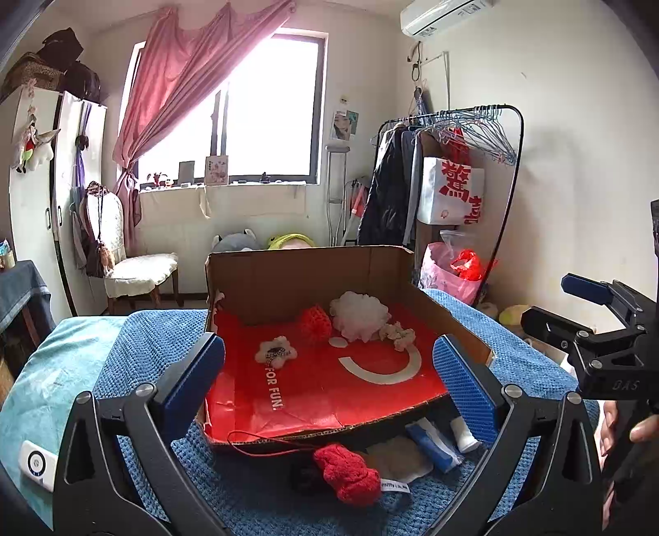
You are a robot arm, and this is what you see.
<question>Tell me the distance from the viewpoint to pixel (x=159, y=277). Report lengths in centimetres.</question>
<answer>131</answer>
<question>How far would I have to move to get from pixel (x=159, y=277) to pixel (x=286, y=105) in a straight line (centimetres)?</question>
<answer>158</answer>
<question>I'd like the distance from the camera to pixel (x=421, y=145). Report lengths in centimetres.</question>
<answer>108</answer>
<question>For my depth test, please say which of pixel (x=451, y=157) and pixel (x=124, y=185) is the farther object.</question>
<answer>pixel (x=124, y=185)</answer>
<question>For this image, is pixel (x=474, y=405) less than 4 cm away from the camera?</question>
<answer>No.</answer>
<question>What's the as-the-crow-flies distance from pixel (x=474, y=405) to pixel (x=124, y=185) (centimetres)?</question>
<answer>224</answer>
